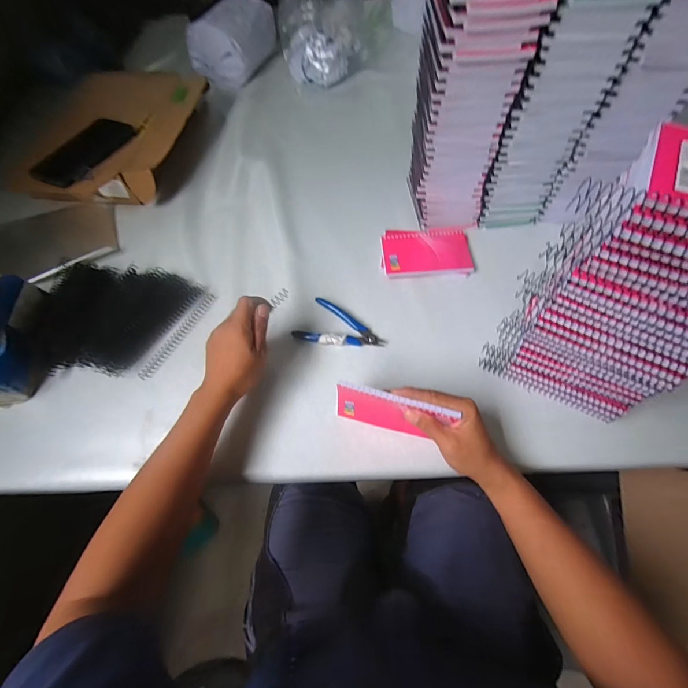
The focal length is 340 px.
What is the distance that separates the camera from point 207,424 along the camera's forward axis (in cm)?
35.5

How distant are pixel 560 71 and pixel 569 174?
15.1 centimetres

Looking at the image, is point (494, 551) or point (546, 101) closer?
point (546, 101)

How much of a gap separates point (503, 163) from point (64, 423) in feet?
2.236

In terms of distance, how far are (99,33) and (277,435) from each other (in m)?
1.027

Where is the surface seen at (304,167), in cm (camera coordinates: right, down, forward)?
(-7.5, -33.5, 64.7)

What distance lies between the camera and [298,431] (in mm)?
418

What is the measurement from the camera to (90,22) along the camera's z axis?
76.7 cm

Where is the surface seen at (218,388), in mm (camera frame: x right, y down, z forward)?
(-136, 48, 369)

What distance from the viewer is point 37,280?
1.612 ft

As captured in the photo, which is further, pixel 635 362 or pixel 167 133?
pixel 167 133

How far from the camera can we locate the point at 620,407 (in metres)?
0.379

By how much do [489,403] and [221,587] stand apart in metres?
1.091

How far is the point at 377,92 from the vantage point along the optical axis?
0.734m

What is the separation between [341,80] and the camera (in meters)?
0.758

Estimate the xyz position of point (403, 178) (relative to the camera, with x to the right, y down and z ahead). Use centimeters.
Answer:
(10.4, -29.0, 59.7)

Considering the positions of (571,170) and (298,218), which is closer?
(571,170)

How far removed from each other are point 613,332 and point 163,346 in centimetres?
53.1

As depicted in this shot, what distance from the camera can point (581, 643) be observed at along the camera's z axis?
289 mm

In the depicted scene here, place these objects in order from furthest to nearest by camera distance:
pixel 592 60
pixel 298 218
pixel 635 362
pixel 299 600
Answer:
pixel 298 218 > pixel 299 600 > pixel 592 60 > pixel 635 362

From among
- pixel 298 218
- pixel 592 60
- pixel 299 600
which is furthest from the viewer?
pixel 298 218

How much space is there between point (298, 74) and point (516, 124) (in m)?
0.575

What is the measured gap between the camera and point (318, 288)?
0.524 m
